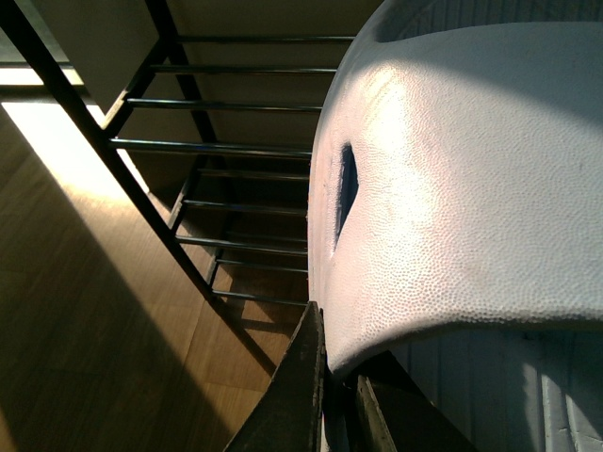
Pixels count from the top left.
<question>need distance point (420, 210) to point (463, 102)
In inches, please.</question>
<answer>0.9 in</answer>
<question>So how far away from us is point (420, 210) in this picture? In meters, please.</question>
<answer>0.065 m</answer>
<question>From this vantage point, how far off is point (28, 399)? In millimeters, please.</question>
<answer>640 mm</answer>
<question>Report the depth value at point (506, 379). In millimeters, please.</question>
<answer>136 mm</answer>
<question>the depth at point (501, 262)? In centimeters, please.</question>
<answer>5.7 cm</answer>
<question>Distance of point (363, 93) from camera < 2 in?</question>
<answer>No</answer>
